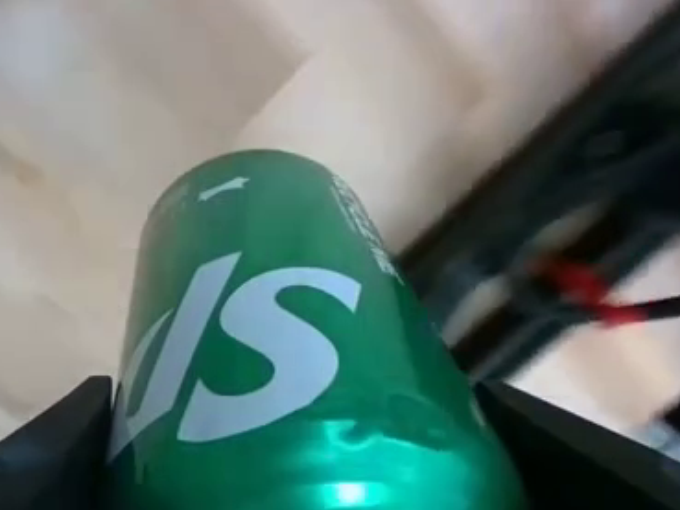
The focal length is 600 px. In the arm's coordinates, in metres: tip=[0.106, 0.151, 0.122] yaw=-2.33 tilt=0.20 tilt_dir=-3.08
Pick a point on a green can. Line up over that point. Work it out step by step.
Green can: pixel (284, 407)
Going straight down, the gripper lands at: (319, 410)
Error right in the picture: about -0.012 m
Error up in the picture: about 0.023 m
Picture right, in the arm's axes = (cos(yaw), sin(yaw)) = (cos(-2.33), sin(-2.33)) = (-0.688, -0.725)
Picture up, in the arm's axes = (-sin(yaw), cos(yaw)) = (0.725, -0.688)
Move = error right * picture right + error up * picture up = -0.012 * (-0.688, -0.725) + 0.023 * (0.725, -0.688) = (0.025, -0.007) m
New position = tip + move = (0.106, 0.151) + (0.025, -0.007) = (0.131, 0.144) m
Length of the move = sqrt(0.025^2 + (-0.007)^2) = 0.026 m
Already lined up (within 0.02 m)? 0.026 >= 0.02, so no
